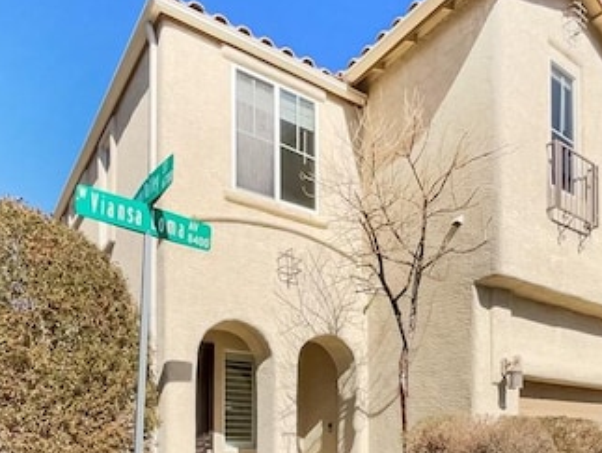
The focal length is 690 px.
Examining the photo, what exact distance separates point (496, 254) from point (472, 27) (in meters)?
3.48

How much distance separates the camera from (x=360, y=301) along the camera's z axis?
1096cm

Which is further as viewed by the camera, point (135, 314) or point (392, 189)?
point (392, 189)

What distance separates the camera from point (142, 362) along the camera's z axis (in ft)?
22.3

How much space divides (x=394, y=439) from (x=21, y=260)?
5742mm

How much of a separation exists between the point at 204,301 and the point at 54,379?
264 centimetres

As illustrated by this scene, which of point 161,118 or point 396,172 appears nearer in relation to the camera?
point 161,118

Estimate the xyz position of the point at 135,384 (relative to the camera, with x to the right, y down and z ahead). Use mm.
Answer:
(-1750, 1685, 7385)

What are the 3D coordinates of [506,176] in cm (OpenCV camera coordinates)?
(281, -69, 942)

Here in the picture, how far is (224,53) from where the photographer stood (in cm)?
1019

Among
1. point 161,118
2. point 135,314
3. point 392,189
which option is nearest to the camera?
point 135,314

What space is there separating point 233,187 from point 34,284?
350 cm

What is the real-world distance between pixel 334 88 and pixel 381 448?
19.0 ft

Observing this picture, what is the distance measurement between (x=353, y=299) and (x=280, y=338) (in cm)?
161

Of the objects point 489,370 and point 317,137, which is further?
point 317,137

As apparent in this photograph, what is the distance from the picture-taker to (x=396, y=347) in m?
10.3

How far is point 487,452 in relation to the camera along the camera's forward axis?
6.49 m

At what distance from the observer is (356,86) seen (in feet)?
39.5

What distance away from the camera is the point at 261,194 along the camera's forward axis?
1029cm

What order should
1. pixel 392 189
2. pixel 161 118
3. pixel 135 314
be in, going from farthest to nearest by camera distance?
1. pixel 392 189
2. pixel 161 118
3. pixel 135 314

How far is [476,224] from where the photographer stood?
9504 millimetres

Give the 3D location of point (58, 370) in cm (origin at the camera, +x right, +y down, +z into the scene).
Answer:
(-232, 139, 677)

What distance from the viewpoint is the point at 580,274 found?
10.5 metres
